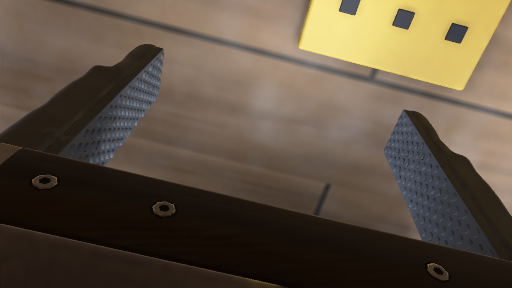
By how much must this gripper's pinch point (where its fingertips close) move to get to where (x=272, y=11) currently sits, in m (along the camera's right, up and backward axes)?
(0.003, 0.093, -0.153)

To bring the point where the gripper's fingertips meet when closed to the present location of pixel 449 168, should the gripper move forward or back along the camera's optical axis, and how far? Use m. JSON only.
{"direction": "back", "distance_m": 0.047}

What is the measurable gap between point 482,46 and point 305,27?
0.479 ft

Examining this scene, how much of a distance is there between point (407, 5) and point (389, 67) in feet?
0.17

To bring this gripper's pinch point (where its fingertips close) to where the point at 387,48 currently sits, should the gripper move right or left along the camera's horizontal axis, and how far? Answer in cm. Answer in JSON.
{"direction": "right", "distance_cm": 9.9}

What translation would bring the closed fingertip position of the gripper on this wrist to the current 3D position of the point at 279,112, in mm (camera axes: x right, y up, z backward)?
(12, 11, -198)

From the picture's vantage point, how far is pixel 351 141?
392 millimetres

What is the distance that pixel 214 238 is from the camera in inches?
2.59

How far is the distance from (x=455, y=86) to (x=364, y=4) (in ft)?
0.36

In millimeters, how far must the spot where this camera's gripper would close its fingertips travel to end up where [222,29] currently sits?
186

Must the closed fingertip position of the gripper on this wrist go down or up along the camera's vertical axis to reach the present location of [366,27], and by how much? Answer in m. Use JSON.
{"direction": "up", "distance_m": 0.076}

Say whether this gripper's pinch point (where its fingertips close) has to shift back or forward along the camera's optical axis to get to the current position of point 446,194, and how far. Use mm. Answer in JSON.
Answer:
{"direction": "back", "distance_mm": 55}

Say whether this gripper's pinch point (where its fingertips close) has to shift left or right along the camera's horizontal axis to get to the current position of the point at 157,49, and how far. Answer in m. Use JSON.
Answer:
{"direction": "left", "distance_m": 0.053}

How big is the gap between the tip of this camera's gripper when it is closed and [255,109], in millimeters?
199

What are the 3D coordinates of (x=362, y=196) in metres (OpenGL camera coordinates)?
(0.114, -0.056, -0.423)

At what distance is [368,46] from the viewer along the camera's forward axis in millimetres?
331

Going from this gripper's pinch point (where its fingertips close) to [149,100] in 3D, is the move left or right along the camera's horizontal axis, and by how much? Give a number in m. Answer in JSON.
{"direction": "left", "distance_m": 0.057}

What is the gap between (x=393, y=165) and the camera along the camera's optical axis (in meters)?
0.18

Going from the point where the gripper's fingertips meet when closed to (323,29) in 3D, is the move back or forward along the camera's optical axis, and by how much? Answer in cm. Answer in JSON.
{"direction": "forward", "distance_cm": 14.2}

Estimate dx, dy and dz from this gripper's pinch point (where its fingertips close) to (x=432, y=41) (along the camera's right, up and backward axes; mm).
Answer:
(134, 65, -141)
